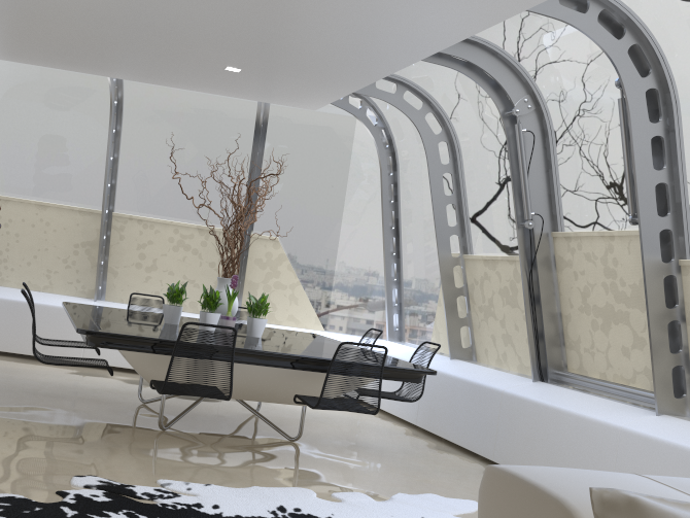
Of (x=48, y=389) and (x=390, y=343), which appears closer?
(x=48, y=389)

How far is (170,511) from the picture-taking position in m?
4.52

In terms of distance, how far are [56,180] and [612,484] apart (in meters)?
8.88

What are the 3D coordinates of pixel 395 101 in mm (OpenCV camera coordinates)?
(472, -1456, 8536)

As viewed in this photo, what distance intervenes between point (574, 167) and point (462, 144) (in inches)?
71.2

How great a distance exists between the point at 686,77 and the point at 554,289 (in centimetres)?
215

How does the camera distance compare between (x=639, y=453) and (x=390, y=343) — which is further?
(x=390, y=343)

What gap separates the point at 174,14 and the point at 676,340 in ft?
13.0

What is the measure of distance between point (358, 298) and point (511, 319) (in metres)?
2.88

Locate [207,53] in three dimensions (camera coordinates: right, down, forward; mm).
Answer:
(-1065, -1593, 7162)

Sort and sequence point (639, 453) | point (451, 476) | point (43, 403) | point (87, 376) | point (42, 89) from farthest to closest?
point (42, 89)
point (87, 376)
point (43, 403)
point (451, 476)
point (639, 453)

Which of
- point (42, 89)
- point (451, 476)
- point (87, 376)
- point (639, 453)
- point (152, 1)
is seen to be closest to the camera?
point (639, 453)

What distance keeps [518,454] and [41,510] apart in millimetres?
3823

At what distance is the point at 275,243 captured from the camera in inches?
406

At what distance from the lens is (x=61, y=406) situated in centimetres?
721

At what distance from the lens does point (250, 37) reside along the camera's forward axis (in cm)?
652

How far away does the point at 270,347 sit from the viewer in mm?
6397

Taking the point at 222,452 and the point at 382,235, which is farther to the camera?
the point at 382,235

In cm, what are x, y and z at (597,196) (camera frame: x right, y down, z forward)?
(185, -46, 669)

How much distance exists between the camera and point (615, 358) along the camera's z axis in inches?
261

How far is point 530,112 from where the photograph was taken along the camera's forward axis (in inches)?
282

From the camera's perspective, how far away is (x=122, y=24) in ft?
21.9

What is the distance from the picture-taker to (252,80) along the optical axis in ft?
26.0
